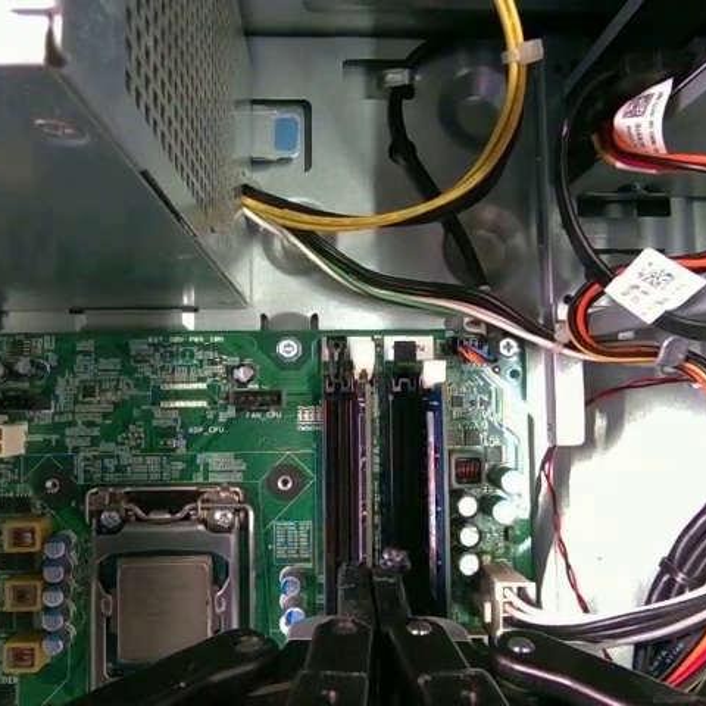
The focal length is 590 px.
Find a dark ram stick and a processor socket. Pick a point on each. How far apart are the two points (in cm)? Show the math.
Dark ram stick: pixel (341, 471), depth ≈ 18.6 cm
Processor socket: pixel (159, 594), depth ≈ 18.1 cm
Offset in the image plane ≈ 6.8 cm
Depth offset = 18.6 - 18.1 = 0.5 cm
Straight-line distance = sqrt(offset in the image plane^2 + depth offset^2) = sqrt(6.8^2 + 0.5^2) = 6.8 cm
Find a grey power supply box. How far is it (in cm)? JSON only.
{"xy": [11, 162], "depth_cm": 7.3}
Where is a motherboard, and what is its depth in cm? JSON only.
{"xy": [233, 440], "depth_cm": 19.0}
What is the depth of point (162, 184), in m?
0.088
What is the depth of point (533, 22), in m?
0.200
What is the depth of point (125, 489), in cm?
18.6
